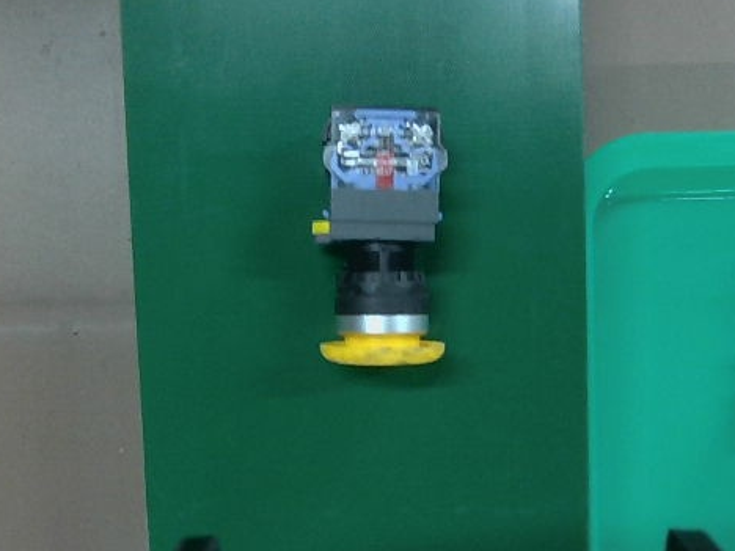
(1) What depth would a depth sensor at the camera report for the surface at column 145, row 140? I need it in millimetres. A rough figure will do. Just the number.
Solution: 232
(2) i need the depth for the surface at column 299, row 531
I need it in millimetres. A rough figure will do. Just the number.
Solution: 239
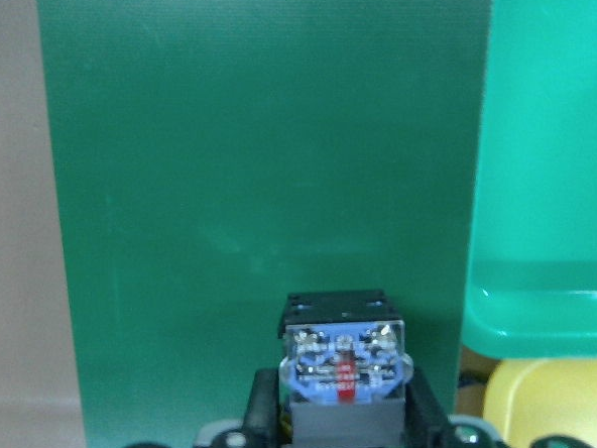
(3) What depth would a depth sensor at the camera report for the surface at column 406, row 92? I need it in millimetres. A rough figure will do. Just the number.
Solution: 156
(4) i need the depth for the surface at column 304, row 2
I need it in millimetres. A rough figure will do. Just the number.
Solution: 150
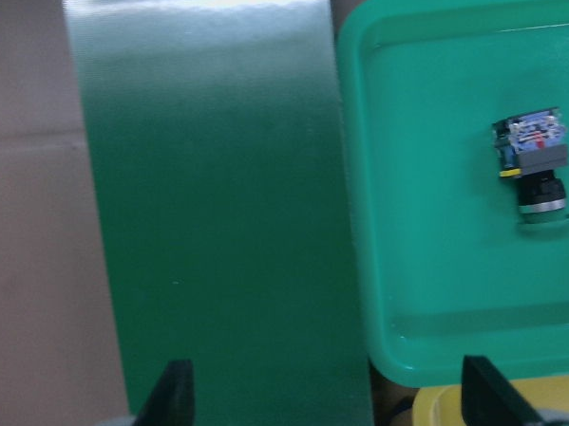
(5) What depth would a depth sensor at the camera report for the surface at column 97, row 150? I need it in millimetres. A rough figure will do. Just the number.
Solution: 253
(6) i need the depth for the surface at column 134, row 3
I need it in millimetres. A rough figure will do. Just the number.
Solution: 242
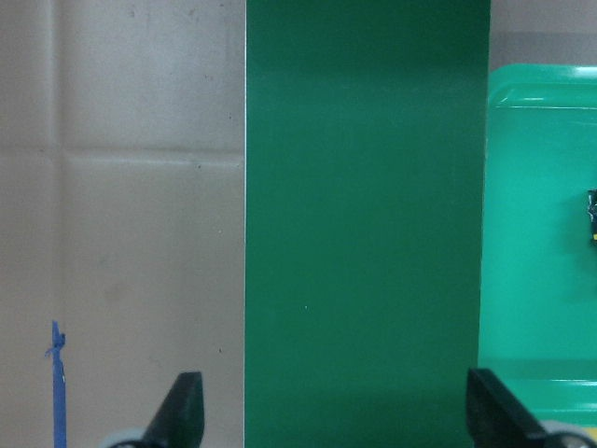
(7) What depth would a depth sensor at the camera report for the surface at column 180, row 60? I need it in millimetres. A rough figure will do. Just the number.
Solution: 332
(8) i need the depth for the surface at column 509, row 37
I need it in millimetres. A rough figure will do. Just the number.
Solution: 331
